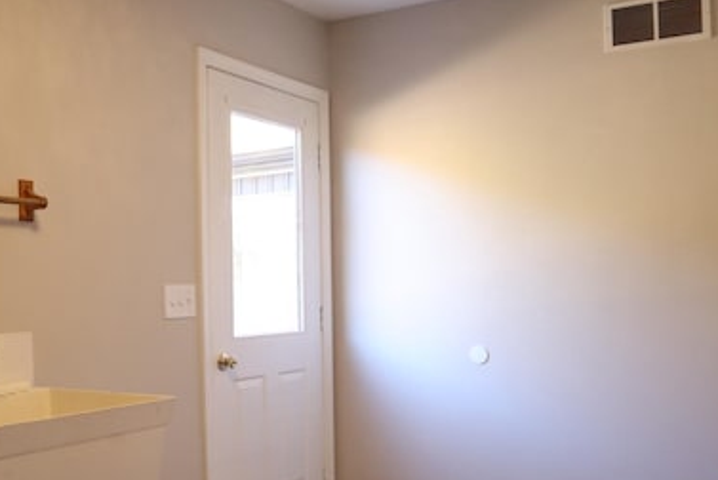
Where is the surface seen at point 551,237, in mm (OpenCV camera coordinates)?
(798, -9, 3697)

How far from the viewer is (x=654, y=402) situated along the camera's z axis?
3.49m

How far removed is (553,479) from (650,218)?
114cm

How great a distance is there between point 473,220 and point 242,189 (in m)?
1.01

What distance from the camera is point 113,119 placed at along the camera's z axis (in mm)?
2952

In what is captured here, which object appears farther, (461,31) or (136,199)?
(461,31)

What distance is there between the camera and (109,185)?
9.58 feet

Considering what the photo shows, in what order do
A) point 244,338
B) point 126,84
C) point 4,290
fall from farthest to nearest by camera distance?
point 244,338 → point 126,84 → point 4,290

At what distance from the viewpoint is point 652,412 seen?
349cm

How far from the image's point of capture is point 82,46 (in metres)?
2.85

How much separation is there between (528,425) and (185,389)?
147 cm

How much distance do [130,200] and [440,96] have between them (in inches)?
62.7

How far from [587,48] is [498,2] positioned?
45 centimetres

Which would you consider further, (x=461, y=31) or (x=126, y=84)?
(x=461, y=31)

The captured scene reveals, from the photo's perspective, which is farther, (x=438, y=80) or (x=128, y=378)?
(x=438, y=80)

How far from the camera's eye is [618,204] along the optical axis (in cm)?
359

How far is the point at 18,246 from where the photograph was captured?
8.46ft

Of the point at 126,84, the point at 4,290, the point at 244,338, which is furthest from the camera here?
the point at 244,338

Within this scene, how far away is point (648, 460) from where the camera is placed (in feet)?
11.4

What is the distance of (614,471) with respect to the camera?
3542 millimetres

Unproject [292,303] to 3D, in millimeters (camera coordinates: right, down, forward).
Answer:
(-299, 286, 3893)

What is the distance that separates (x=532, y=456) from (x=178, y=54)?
2.18 metres

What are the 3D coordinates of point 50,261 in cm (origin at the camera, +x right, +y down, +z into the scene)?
(-96, 7, 268)
